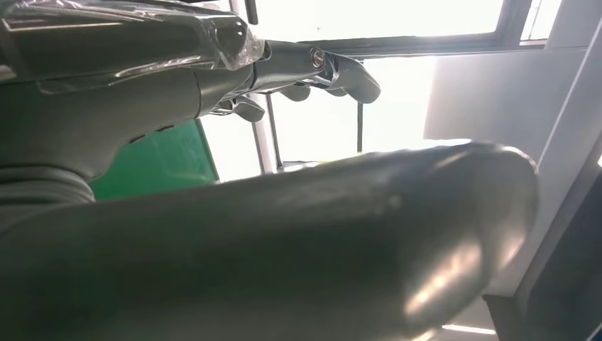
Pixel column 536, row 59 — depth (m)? 1.57 meters
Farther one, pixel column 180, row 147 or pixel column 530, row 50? Pixel column 530, row 50
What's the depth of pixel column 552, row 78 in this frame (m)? 1.59 meters
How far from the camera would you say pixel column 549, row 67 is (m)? 1.57 meters
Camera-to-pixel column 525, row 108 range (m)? 1.69 meters
